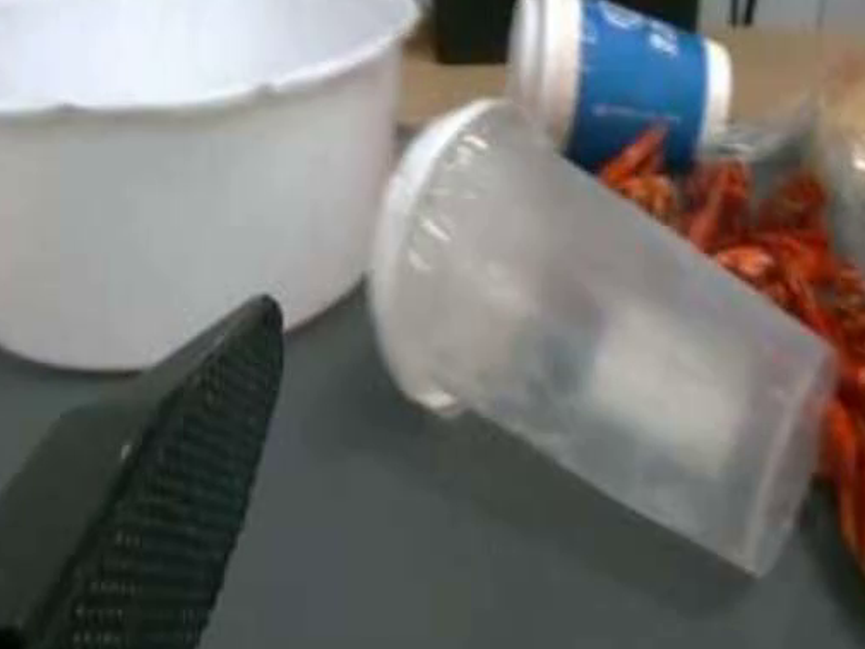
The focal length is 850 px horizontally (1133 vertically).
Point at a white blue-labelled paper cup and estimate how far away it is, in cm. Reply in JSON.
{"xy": [595, 69], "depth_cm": 46.5}
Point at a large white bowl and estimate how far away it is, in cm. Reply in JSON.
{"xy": [144, 146], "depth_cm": 29.2}
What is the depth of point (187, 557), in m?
0.09
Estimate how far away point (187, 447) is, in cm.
9.4
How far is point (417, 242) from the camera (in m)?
0.27
